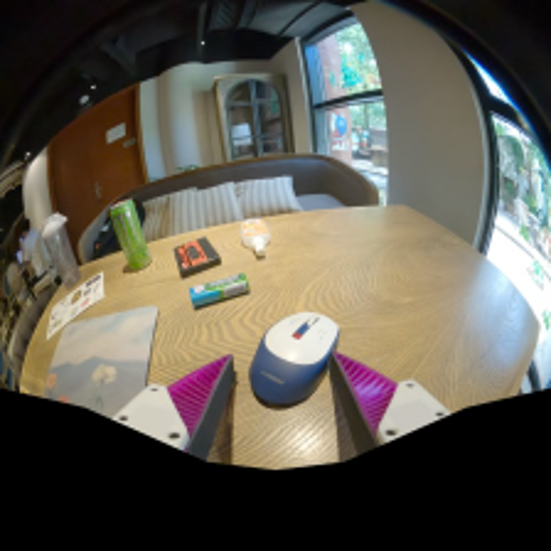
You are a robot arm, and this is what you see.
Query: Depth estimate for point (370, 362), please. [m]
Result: Approx. 0.192 meters.
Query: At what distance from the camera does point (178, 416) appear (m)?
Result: Approx. 0.073 meters.
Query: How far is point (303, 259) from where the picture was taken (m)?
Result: Approx. 0.367 meters.
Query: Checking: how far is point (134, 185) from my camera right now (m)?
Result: Approx. 2.260 meters.
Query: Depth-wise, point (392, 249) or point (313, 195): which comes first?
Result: Point (392, 249).
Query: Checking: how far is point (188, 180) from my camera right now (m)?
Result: Approx. 1.277 meters.
